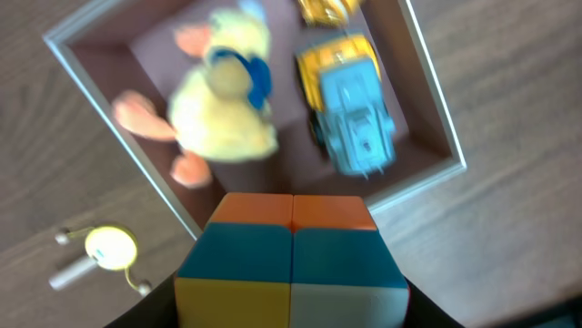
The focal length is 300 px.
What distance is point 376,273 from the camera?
0.065 m

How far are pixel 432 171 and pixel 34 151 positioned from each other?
356 mm

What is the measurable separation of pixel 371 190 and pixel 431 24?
0.153 metres

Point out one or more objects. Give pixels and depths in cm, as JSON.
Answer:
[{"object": "cube", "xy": [291, 264], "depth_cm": 6.7}, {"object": "yellow plush duck", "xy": [223, 110], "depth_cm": 20.6}, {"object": "stick", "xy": [108, 248], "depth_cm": 30.9}]

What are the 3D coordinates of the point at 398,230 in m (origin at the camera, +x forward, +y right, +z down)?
(0.321, 0.116, 0.071)

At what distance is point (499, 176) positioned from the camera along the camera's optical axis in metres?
0.300

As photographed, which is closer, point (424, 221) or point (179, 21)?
point (179, 21)

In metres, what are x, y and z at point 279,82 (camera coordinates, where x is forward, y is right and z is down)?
(0.264, -0.011, -0.074)

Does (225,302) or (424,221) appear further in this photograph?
(424,221)

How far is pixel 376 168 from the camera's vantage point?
0.223 m

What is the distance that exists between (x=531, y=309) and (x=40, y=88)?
1.931ft

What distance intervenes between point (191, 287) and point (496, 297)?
42.3 cm

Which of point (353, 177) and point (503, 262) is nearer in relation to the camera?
point (353, 177)

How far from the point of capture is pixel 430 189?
0.304 meters

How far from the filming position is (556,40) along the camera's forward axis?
25.6cm

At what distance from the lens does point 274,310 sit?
6.3cm

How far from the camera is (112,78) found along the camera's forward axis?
0.666ft

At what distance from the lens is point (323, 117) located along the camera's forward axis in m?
0.221
